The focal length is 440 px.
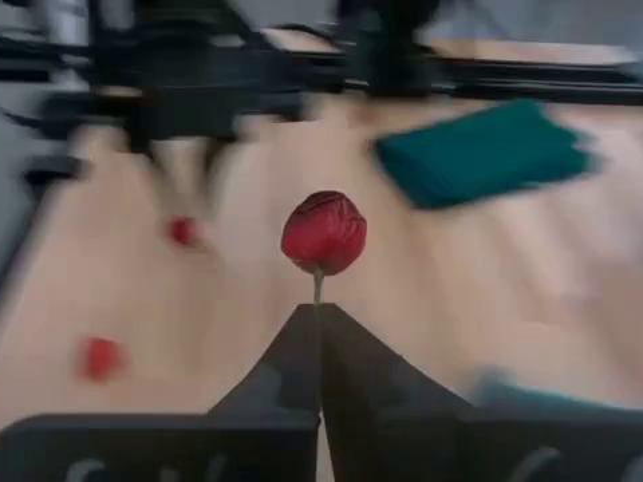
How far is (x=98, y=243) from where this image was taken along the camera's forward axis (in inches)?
13.80

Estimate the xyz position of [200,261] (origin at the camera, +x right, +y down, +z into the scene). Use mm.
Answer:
(-100, 17, 349)

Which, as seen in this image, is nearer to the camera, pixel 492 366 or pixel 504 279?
pixel 492 366

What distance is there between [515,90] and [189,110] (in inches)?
19.24

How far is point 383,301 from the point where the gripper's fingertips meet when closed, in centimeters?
24.1

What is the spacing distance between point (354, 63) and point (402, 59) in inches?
2.31

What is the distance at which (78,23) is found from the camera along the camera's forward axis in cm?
43.2

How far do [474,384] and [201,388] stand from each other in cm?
18.5

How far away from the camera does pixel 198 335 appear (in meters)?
0.305

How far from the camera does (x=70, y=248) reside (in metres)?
0.343

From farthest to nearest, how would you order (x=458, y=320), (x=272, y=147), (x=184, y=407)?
(x=272, y=147), (x=458, y=320), (x=184, y=407)

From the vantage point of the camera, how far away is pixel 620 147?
1.754ft

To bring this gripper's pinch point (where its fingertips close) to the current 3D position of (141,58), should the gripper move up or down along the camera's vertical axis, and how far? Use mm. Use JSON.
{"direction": "up", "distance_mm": 122}

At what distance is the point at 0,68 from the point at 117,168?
251 millimetres

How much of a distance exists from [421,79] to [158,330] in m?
0.437

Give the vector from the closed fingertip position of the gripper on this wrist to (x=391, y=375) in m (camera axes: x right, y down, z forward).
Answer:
(0.012, 0.002, -0.040)

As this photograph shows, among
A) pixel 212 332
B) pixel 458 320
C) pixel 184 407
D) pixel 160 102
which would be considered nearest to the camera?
pixel 160 102

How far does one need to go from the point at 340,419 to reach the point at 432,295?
0.290m

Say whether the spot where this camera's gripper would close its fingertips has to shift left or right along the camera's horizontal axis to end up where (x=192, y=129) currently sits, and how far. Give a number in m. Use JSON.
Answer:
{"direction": "left", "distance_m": 0.072}

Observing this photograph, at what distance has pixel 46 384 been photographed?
26.6 cm

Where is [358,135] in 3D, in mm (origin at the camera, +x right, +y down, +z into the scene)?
(40, -118, 494)

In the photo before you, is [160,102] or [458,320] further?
[458,320]

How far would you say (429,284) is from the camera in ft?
1.187

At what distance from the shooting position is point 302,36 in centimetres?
63.2

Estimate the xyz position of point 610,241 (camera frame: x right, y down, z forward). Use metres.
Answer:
(0.262, 0.001, 0.422)

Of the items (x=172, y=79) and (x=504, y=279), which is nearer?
(x=172, y=79)

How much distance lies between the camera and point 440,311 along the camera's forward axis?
34.4 cm
